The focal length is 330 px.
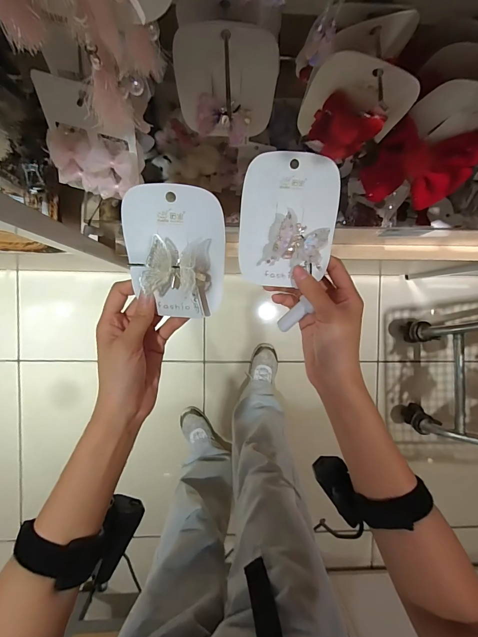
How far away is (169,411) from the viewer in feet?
3.640

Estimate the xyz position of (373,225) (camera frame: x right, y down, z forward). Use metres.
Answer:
(0.267, -0.186, 0.649)

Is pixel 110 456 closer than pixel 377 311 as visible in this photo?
Yes

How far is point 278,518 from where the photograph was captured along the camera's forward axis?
1.931 feet

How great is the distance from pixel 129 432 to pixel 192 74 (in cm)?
30.9

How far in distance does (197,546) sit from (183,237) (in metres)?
0.657

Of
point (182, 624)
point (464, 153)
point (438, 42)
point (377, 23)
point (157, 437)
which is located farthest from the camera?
point (157, 437)

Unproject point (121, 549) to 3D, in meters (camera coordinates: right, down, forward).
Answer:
(-0.112, 0.220, 0.310)

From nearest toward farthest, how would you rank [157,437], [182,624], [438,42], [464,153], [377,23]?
[377,23]
[438,42]
[464,153]
[182,624]
[157,437]

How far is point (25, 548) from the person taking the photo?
25.1 cm

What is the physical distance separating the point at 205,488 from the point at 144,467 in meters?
0.295

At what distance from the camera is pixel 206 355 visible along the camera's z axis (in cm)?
114.0

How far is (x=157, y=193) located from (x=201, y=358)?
3.011 ft

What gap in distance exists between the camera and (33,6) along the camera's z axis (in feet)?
0.451

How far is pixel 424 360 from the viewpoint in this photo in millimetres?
1216

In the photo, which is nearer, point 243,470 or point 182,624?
point 182,624

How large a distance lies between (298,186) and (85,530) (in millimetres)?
338

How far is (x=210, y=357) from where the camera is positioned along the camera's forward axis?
1.147m

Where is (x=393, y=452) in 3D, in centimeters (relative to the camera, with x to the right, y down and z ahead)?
(13.4, 11.6, 28.2)

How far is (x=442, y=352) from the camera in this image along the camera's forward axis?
1203 mm

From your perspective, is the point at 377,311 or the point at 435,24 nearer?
the point at 435,24

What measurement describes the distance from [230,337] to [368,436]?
89.1 cm

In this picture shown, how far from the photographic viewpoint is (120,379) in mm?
277
